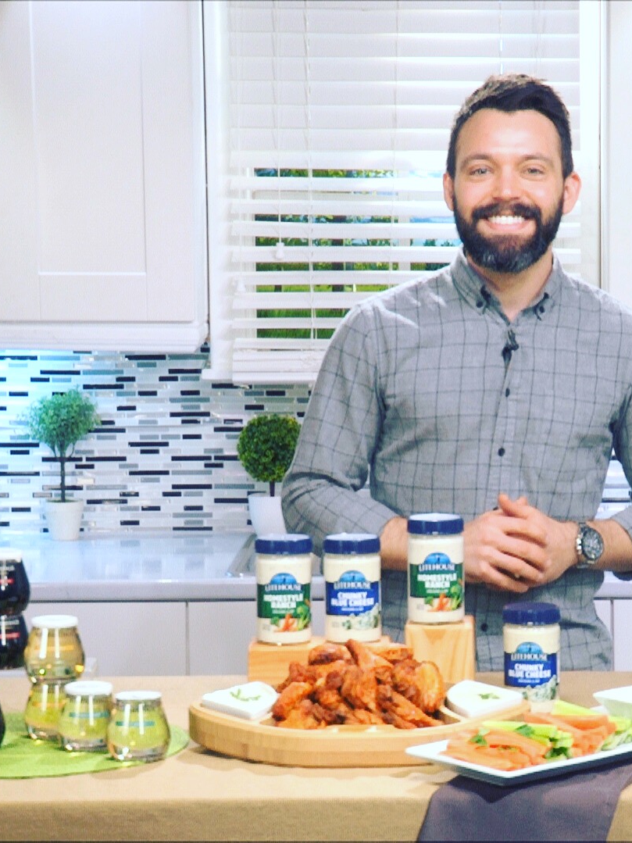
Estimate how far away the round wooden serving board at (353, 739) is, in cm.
146.9
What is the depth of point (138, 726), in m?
1.482
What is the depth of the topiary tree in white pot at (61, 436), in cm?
332.2
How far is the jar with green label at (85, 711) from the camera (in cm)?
150.5
